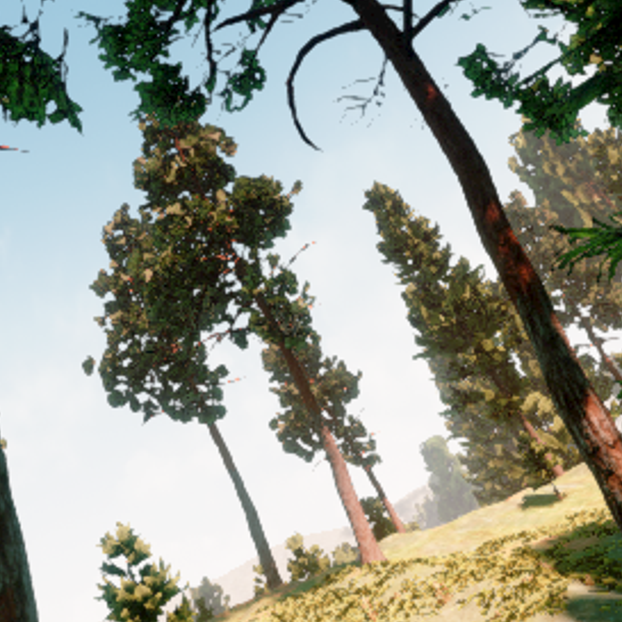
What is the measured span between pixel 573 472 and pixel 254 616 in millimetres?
25025

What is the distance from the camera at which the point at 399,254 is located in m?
58.4

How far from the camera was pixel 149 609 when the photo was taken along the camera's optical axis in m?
21.8

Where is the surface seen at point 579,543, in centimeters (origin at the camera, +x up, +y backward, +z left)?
(-813, -2904, -927)

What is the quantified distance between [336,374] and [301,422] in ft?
15.0

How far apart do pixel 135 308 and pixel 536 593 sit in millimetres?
35036

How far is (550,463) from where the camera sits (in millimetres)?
41036

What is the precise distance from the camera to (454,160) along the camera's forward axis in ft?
35.9

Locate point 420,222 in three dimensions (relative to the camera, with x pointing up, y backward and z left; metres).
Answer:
(7.02, -56.71, -7.74)

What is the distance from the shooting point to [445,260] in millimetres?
55985

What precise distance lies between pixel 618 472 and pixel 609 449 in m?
0.27

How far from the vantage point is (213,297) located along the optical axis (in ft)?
141

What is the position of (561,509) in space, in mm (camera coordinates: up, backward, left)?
(-9328, -38908, -11647)

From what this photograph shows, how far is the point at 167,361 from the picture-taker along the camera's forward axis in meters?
51.8

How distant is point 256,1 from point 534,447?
3492 centimetres

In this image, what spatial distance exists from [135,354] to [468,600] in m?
30.6

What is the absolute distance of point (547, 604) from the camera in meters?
22.0

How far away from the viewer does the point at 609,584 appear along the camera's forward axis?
24.1 metres
